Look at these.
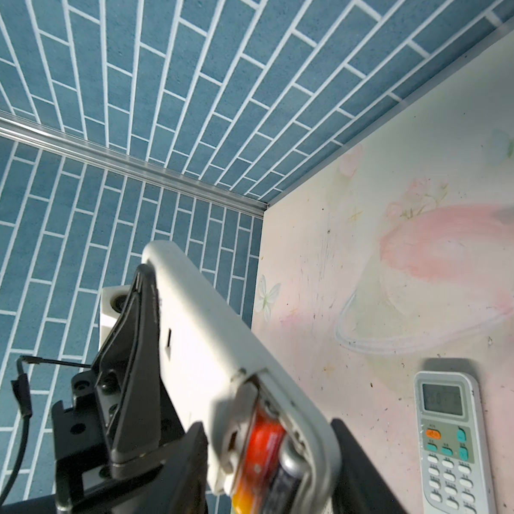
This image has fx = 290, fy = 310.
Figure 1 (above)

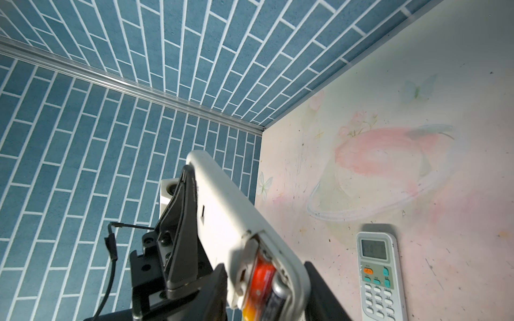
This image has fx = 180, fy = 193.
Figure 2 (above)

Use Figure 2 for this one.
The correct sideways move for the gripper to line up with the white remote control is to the right.
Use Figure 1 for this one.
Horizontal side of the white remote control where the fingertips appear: left
